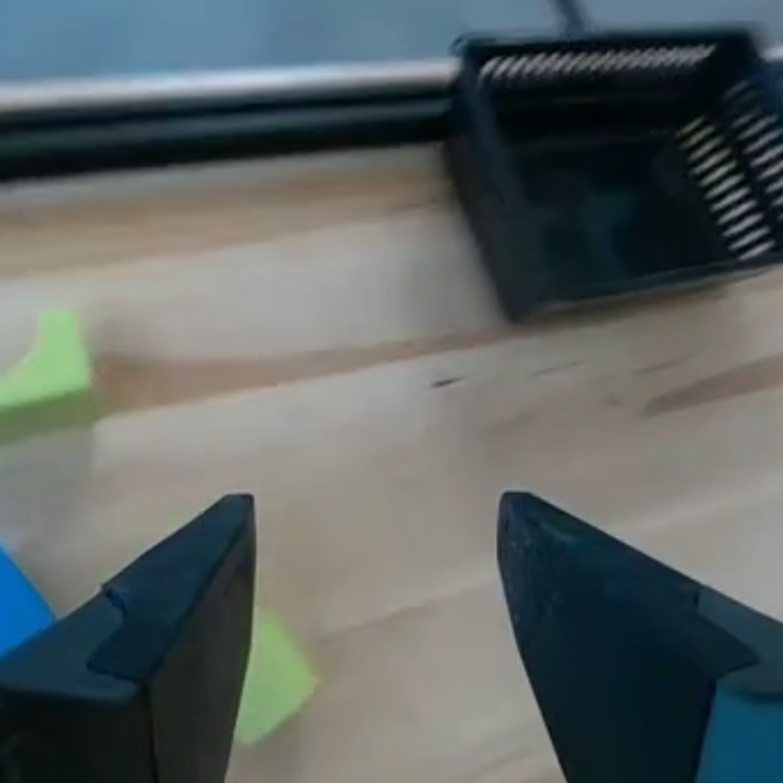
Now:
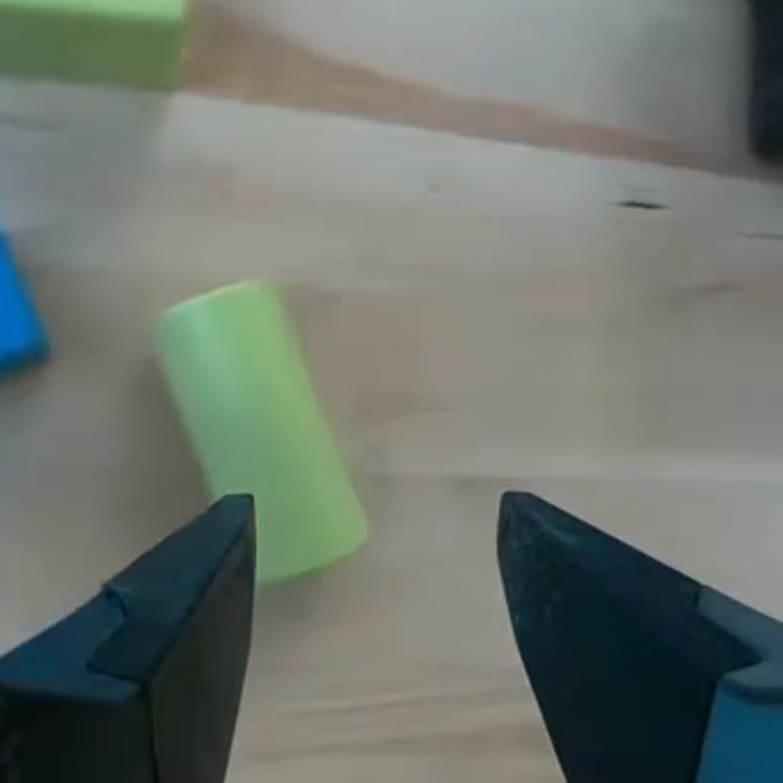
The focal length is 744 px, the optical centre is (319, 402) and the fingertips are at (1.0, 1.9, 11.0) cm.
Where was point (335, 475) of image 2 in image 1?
[286, 647]
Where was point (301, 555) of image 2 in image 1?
[270, 712]
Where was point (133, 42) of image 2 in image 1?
[61, 405]
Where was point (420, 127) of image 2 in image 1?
[270, 385]
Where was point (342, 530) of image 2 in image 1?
[299, 685]
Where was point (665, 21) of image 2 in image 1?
[417, 260]
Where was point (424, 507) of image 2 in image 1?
[359, 653]
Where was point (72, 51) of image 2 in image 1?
[24, 422]
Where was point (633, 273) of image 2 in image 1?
[457, 430]
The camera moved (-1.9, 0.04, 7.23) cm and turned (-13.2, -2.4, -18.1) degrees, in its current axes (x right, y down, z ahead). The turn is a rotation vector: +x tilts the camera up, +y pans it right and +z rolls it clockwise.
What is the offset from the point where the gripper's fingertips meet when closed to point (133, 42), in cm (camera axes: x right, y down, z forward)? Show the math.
Match in image 1: (61, 405)
Lens distortion: small
Without the rotation = (61, 405) rotated by (13.2, 2.4, 18.1) degrees = (125, 156)
Parallax in y = 156 - 42 = 114 px
Pixels from centre = 156 - 402 = -246 px
Depth = (focal length * move down - pixels from centre * move ahead) / parallax = (744 * 0.04 - (-246) * 7.23) / 114 = (29.76 - (-1778.58)) / 114 = 1808.34 / 114 = 15.9 cm
Right of the camera = (x - centre x) * depth / focal length = (133 - 319) * 15.9 / 744 = -4.0 cm
Down from the camera = (y - centre y) * depth / focal length = (42 - 402) * 15.9 / 744 = -7.7 cm
From the fingertips = (right, down, depth) - fingertips = (-4.0, -7.7, 15.9) - (1.0, 1.9, 11.0) = (-5.0, -9.6, 4.9) cm
Between the fingers? no
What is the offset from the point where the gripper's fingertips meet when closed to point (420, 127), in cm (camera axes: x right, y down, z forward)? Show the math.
Match in image 1: (270, 385)
Lens distortion: small
Without the rotation = (270, 385) rotated by (13.2, 2.4, 18.1) degrees = (335, 202)
Parallax in x = 335 - 420 = -85 px
Pixels from centre = 335 - 319 = 16 px
Depth = (focal length * move right - pixels from centre * move ahead) / parallax = (744 * (-1.9) - 16 * 7.23) / (-85) = (-1413.6 - 115.68) / (-85) = -1529.28 / (-85) = 18.0 cm
Right of the camera = (x - centre x) * depth / focal length = (420 - 319) * 18.0 / 744 = 2.4 cm
Down from the camera = (y - centre y) * depth / focal length = (127 - 402) * 18.0 / 744 = -6.7 cm
From the fingertips = (right, down, depth) - fingertips = (2.4, -6.7, 18.0) - (1.0, 1.9, 11.0) = (1.4, -8.6, 7.0) cm
Between the fingers? no
